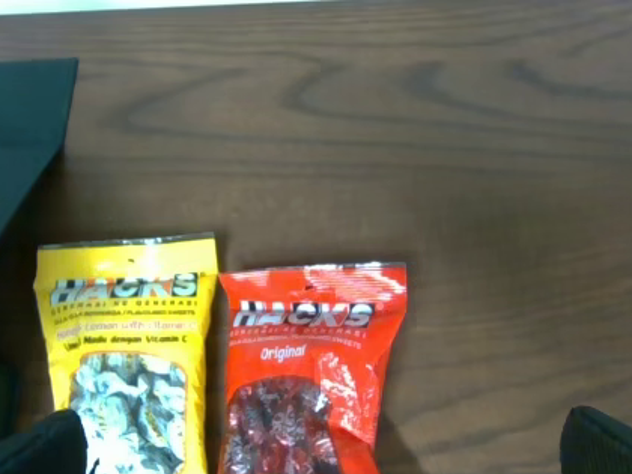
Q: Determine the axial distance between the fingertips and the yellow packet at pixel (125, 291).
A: About 19.3 centimetres
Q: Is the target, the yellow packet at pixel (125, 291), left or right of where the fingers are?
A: Left
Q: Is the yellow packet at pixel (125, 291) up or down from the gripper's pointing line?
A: Down
